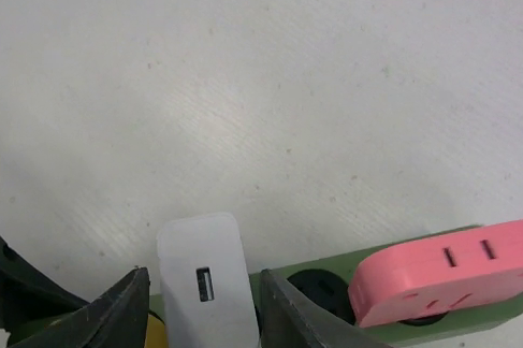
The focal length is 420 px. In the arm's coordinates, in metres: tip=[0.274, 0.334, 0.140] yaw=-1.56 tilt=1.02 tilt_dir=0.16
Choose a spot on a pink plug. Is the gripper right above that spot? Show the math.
Pink plug: pixel (479, 265)
Going straight down, the gripper lands at: (207, 280)
Error right in the image ≈ 0.088 m
Error up in the image ≈ 0.004 m
Image right, in the arm's axes = (cos(yaw), sin(yaw)) = (cos(-1.56), sin(-1.56)) = (0.011, -1.000)
Image up, in the arm's axes = (-sin(yaw), cos(yaw)) = (1.000, 0.011)
Move = error right * image right + error up * image up = 0.088 * (0.011, -1.000) + 0.004 * (1.000, 0.011) = (0.005, -0.088) m
Goal = tip + move = (0.274, 0.334) + (0.005, -0.088) = (0.279, 0.246) m
Distance to move = sqrt(0.005^2 + (-0.088)^2) = 0.088 m
Lined up (within 0.02 m)? 0.088 >= 0.02, so no
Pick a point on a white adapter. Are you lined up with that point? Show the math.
White adapter: pixel (212, 324)
Going straight down, the gripper lands at: (207, 280)
Error right in the image ≈ 0.003 m
Error up in the image ≈ -0.016 m
Image right, in the arm's axes = (cos(yaw), sin(yaw)) = (cos(-1.56), sin(-1.56)) = (0.011, -1.000)
Image up, in the arm's axes = (-sin(yaw), cos(yaw)) = (1.000, 0.011)
Move = error right * image right + error up * image up = 0.003 * (0.011, -1.000) + (-0.016) * (1.000, 0.011) = (-0.016, -0.003) m
Goal = tip + move = (0.274, 0.334) + (-0.016, -0.003) = (0.258, 0.331) m
Distance to move = sqrt((-0.016)^2 + (-0.003)^2) = 0.016 m
Lined up (within 0.02 m)? 0.016 < 0.02, so yes
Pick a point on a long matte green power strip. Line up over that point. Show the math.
Long matte green power strip: pixel (481, 318)
Going straight down, the gripper lands at: (207, 280)
Error right in the image ≈ 0.107 m
Error up in the image ≈ -0.016 m
Image right, in the arm's axes = (cos(yaw), sin(yaw)) = (cos(-1.56), sin(-1.56)) = (0.011, -1.000)
Image up, in the arm's axes = (-sin(yaw), cos(yaw)) = (1.000, 0.011)
Move = error right * image right + error up * image up = 0.107 * (0.011, -1.000) + (-0.016) * (1.000, 0.011) = (-0.015, -0.107) m
Goal = tip + move = (0.274, 0.334) + (-0.015, -0.107) = (0.259, 0.227) m
Distance to move = sqrt((-0.015)^2 + (-0.107)^2) = 0.108 m
Already lined up (within 0.02 m)? 0.108 >= 0.02, so no
